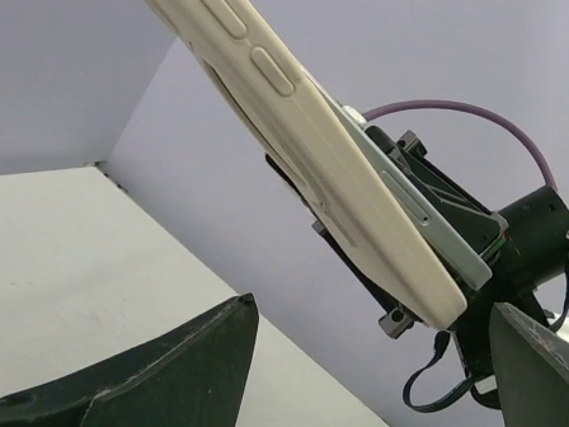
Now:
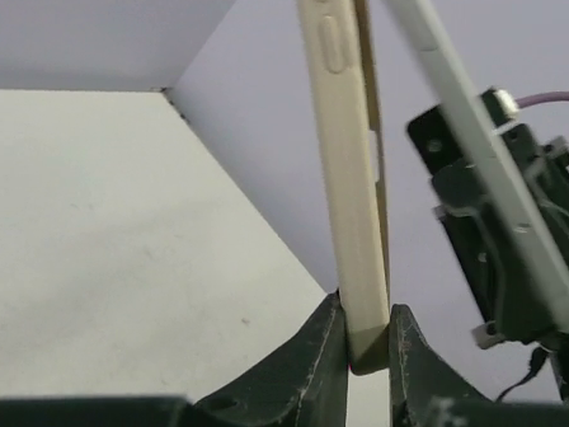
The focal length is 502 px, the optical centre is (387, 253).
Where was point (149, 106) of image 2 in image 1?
[83, 179]
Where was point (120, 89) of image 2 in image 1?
[51, 168]
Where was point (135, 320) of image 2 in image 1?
hidden
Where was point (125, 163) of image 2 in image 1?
[63, 236]
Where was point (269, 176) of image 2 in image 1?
[213, 230]
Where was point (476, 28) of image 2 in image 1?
[385, 63]
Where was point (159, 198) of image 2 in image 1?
[102, 266]
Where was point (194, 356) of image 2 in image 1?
hidden
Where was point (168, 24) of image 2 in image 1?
[91, 99]
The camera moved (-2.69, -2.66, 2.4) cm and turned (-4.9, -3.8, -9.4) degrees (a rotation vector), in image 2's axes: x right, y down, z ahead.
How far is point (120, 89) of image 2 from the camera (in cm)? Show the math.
Same point in image 1: (51, 168)
Lens distortion: small
Corrected for the turn = (51, 168) rotated by (4.9, 3.8, 9.4) degrees = (111, 77)
Parallax in y = 77 − 89 = -12 px
Pixels from centre = 77 − 253 = -176 px
Depth = (focal length × move down − pixels from centre × move ahead) ÷ parallax = (502 × (-2.66) − (-176) × 2.4) ÷ (-12) = (-1335.32 − (-422.4)) ÷ (-12) = -912.92 ÷ (-12) = 76.1 cm
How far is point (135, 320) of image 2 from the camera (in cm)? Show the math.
Same point in image 1: hidden, so can't triangulate
Depth ≈ 51.8 cm
